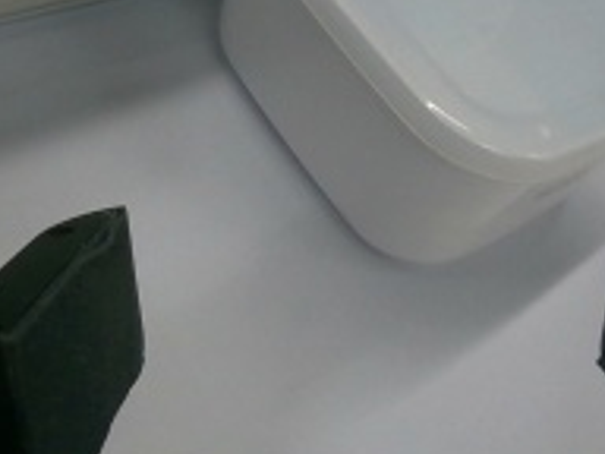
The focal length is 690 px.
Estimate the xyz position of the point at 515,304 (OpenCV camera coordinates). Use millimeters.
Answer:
(68, 25, 216)

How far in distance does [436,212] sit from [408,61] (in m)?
0.043

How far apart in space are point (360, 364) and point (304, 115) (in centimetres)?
7.5

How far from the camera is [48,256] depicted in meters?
0.087

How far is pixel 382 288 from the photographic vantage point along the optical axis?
0.674ft

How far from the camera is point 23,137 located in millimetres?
200

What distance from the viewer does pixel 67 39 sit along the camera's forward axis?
223 millimetres

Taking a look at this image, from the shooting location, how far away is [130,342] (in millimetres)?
100

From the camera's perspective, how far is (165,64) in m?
0.229

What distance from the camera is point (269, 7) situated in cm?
20.0

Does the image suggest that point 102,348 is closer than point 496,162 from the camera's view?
Yes

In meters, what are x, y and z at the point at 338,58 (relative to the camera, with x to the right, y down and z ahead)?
(0.010, -0.043, 0.180)

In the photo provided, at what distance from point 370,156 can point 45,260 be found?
11.3cm

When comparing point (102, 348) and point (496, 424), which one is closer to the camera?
point (102, 348)

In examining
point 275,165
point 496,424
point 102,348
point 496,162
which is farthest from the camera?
point 275,165

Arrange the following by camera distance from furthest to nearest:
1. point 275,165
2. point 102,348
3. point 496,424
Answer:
point 275,165
point 496,424
point 102,348

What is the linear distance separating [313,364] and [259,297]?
2.4cm

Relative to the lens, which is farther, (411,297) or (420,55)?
(411,297)

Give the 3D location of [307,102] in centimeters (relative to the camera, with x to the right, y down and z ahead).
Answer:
(0.2, -3.6, 20.1)

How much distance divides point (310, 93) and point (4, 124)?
8.8cm

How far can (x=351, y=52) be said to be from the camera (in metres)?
0.166

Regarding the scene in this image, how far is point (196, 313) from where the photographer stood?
18.4 centimetres

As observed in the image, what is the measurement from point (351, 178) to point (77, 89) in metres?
0.089
